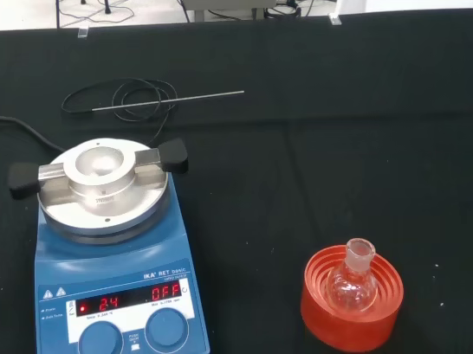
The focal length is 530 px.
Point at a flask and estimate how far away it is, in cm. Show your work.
Position in the image: (352, 280)
Opposite edges: (350, 240), (350, 314)
Size in the image = 314 − 240 = 74 px
Actual size ≈ 7.4 cm
Distance = focal length × actual size / size in the image = 530 × 7.4 / 74 = 53.0 cm
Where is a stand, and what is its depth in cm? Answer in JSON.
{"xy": [348, 331], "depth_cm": 50.3}
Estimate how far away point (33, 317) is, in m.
0.564
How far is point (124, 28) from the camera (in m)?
1.053
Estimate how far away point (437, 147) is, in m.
0.755
